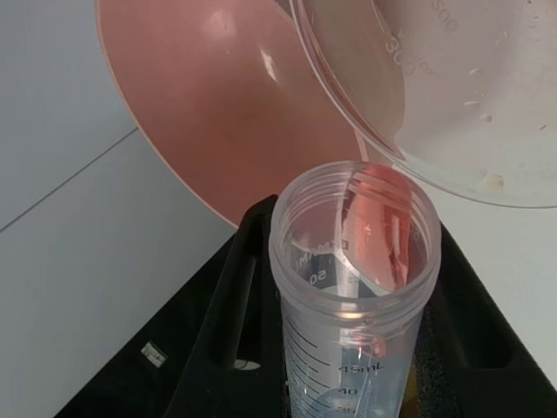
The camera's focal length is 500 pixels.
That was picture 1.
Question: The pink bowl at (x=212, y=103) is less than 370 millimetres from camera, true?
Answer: yes

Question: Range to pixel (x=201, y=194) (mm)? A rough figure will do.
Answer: Approximately 283 millimetres.

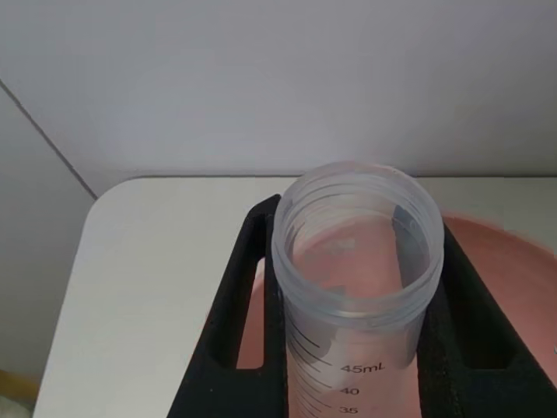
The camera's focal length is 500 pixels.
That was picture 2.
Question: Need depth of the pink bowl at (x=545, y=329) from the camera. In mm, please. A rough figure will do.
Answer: Estimated at 181 millimetres.

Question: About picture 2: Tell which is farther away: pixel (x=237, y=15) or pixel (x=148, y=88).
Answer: Pixel (x=148, y=88) is further away.

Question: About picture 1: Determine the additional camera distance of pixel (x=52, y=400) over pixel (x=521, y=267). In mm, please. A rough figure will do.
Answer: About 338 millimetres.

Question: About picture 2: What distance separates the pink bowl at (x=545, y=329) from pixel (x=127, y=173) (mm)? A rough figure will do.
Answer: They're about 232 millimetres apart.

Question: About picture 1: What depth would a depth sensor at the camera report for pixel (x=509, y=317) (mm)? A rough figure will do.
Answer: 305 millimetres from the camera.

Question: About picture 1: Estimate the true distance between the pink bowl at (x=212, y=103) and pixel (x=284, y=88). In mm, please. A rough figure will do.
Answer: About 41 millimetres apart.

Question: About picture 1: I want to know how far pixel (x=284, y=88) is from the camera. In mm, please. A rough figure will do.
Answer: Pixel (x=284, y=88) sits about 278 millimetres away.

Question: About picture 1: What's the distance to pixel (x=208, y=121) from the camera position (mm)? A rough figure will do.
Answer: It's 285 millimetres away.

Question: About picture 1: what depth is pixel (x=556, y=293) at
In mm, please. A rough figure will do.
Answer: Depth: 265 millimetres.

